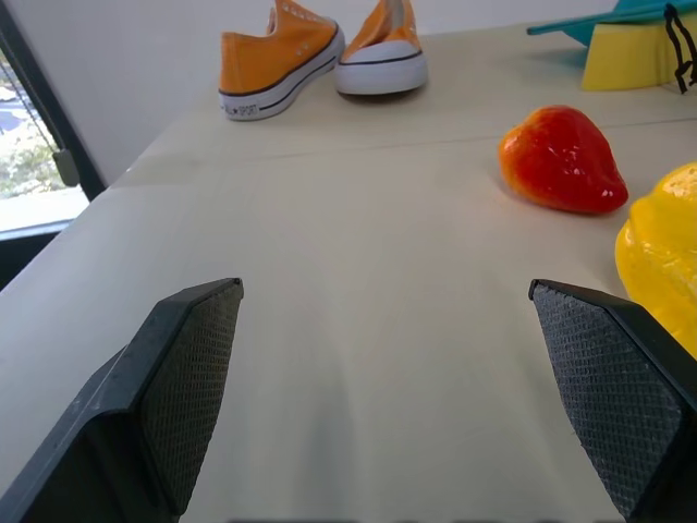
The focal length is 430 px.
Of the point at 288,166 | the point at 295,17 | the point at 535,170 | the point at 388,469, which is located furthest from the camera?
the point at 295,17

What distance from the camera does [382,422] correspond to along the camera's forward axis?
0.498 feet

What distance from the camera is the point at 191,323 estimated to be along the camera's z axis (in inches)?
2.91

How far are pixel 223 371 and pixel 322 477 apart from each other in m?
0.070

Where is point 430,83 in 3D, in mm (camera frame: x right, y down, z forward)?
(88, -197, 466)

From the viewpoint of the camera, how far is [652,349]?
0.065 m

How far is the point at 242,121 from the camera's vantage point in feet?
1.458

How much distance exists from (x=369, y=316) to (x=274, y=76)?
32.8cm

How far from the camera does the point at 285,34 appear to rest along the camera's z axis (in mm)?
452

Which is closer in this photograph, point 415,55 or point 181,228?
point 181,228

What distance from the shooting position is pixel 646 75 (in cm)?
36.2

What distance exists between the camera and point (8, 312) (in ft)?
0.765

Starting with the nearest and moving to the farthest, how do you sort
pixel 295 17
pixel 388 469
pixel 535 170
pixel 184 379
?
pixel 184 379
pixel 388 469
pixel 535 170
pixel 295 17

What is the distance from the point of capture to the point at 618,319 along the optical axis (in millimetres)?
71

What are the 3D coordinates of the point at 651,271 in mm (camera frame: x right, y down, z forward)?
(110, 3, 155)

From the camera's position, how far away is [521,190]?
0.807 ft

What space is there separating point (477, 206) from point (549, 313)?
176mm

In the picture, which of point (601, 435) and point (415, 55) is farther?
point (415, 55)

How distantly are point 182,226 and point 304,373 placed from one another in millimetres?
161

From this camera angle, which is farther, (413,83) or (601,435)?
(413,83)

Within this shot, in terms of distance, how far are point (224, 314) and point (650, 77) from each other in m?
0.429

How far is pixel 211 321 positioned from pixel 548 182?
210 mm

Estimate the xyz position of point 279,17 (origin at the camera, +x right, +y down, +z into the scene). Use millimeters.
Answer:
(-77, -268, 463)
